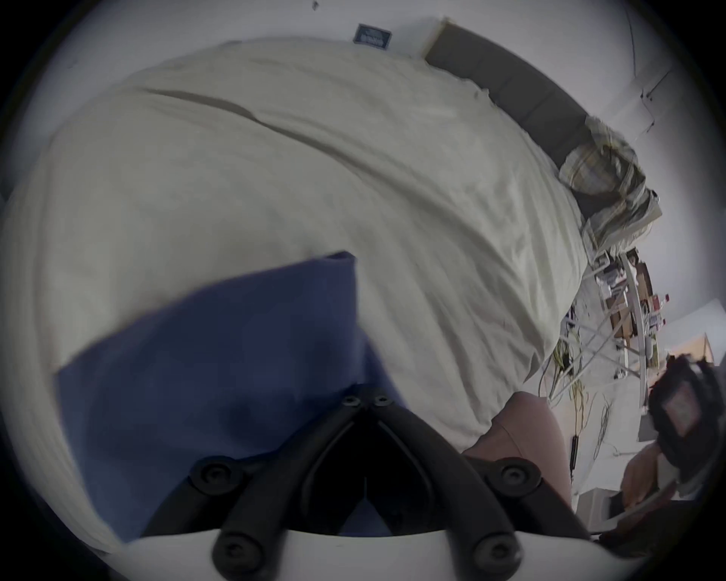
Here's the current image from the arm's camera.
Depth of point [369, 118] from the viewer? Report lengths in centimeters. Approx. 18.3cm.
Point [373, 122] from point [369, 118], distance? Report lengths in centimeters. Approx. 0.9cm.
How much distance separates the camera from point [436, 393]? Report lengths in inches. Approx. 6.0in.
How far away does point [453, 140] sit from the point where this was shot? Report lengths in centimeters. Approx. 23.3cm.
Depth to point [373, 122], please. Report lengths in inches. Approx. 7.2in.
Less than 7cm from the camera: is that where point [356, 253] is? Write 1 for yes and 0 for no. 0
